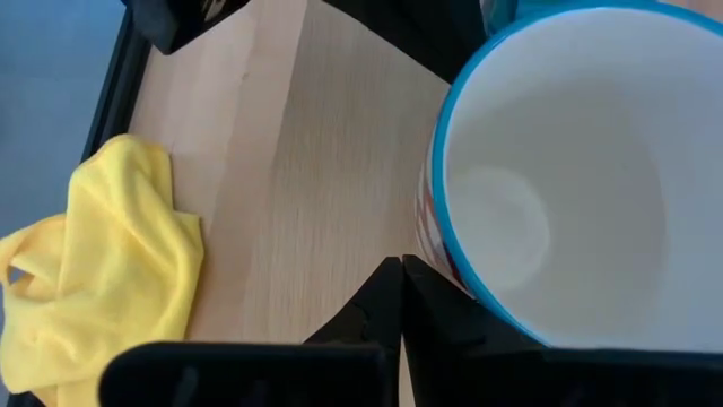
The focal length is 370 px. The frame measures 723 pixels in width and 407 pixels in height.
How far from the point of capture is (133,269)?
294mm

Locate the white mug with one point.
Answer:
(542, 193)

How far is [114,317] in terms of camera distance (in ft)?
0.933

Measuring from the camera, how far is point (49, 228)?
0.301m

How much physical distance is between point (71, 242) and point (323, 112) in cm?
24.6

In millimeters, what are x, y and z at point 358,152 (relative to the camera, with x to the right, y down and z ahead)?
(-3, -29, 189)

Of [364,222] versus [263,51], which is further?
[263,51]

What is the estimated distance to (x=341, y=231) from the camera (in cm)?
18.2

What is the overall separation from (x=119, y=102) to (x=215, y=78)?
8.8 centimetres

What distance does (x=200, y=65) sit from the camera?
13.96 inches

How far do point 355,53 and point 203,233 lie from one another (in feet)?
0.704

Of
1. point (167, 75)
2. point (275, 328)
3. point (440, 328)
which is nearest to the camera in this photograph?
point (440, 328)

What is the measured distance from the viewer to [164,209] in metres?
0.303

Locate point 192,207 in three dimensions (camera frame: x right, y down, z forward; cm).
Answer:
(-15.6, 0.0, 32.9)

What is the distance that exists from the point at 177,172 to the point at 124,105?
0.083 meters

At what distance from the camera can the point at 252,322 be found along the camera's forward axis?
0.174 meters

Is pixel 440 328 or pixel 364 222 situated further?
pixel 364 222

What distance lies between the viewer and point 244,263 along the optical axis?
1.053 feet
